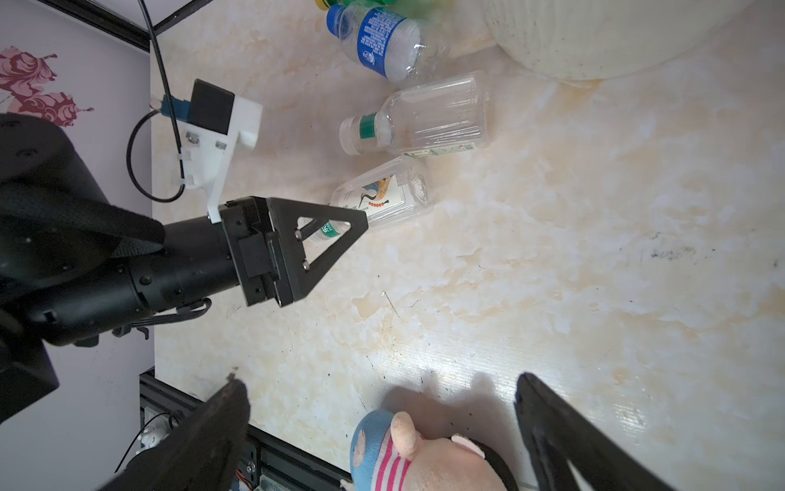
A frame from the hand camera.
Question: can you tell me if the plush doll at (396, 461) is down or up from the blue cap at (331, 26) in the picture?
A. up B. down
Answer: B. down

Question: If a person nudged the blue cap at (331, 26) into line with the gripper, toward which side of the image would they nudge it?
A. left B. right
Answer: B. right

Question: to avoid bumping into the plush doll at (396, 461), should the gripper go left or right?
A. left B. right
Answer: A. left

